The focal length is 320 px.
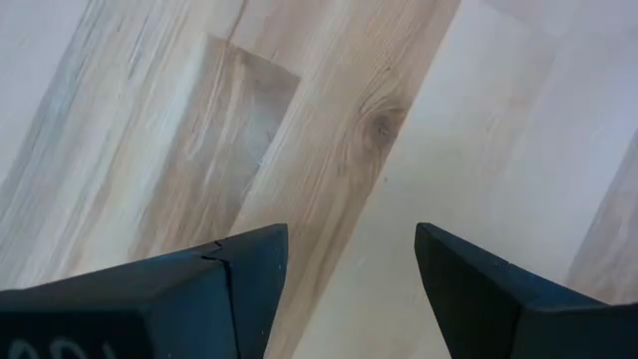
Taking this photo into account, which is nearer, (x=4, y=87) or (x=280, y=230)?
(x=280, y=230)

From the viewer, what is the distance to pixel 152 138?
0.406 feet

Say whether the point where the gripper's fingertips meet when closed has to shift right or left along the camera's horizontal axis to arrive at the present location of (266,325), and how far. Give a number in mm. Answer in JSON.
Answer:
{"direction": "left", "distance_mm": 24}

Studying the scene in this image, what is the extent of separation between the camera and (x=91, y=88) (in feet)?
0.40

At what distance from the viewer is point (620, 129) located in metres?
0.13

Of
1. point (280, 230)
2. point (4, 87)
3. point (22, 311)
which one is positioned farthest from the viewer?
point (4, 87)

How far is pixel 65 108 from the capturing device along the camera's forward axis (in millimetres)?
123

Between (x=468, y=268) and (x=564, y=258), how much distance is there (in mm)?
85

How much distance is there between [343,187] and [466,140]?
0.05 meters

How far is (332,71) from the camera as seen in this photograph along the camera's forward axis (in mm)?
126

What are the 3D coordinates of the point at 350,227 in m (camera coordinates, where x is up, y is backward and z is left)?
(-0.018, -0.126, -0.011)

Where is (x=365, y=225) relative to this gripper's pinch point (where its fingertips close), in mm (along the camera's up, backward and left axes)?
(2, -17, -7)

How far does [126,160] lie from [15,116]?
4.5cm

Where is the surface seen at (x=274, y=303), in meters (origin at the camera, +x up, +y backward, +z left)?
(-0.033, -0.089, 0.013)

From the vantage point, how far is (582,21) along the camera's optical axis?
129mm

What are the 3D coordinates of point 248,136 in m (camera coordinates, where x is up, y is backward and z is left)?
(0.018, -0.125, 0.028)

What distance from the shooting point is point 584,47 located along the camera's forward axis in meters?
0.13

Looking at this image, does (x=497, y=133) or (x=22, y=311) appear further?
(x=497, y=133)

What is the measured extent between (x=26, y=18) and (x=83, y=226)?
0.270 feet

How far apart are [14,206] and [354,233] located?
0.429 feet

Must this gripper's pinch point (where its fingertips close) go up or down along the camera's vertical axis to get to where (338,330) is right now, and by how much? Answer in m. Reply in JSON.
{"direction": "down", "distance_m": 0.039}

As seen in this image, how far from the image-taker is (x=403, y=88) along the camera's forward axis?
0.415ft

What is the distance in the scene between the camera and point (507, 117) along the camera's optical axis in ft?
0.42

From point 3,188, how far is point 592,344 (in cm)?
17.8

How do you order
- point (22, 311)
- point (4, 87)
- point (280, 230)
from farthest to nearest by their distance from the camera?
point (4, 87) > point (280, 230) > point (22, 311)

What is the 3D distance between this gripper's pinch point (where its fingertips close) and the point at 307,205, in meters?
0.03

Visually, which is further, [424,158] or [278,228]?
[424,158]
